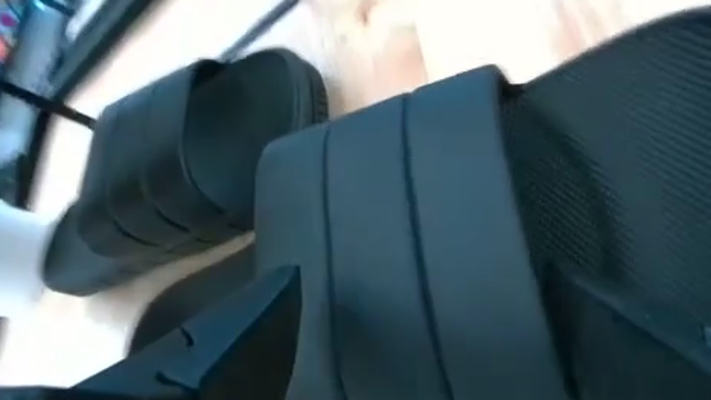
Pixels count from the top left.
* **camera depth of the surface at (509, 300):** 0.095 m
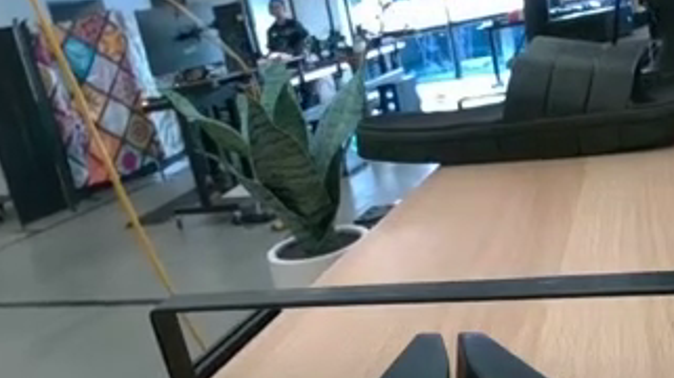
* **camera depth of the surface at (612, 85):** 0.437 m
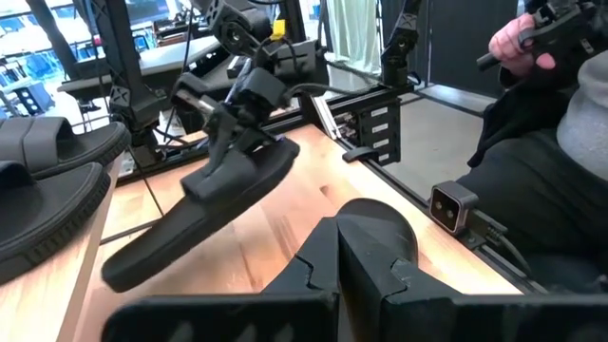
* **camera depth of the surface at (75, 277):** 0.197 m
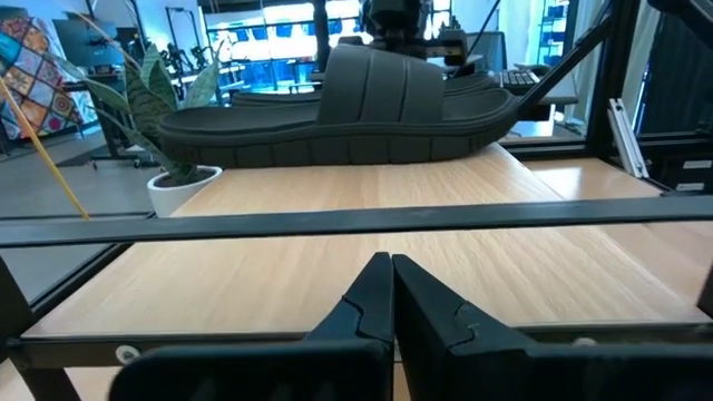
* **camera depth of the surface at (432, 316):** 0.068 m
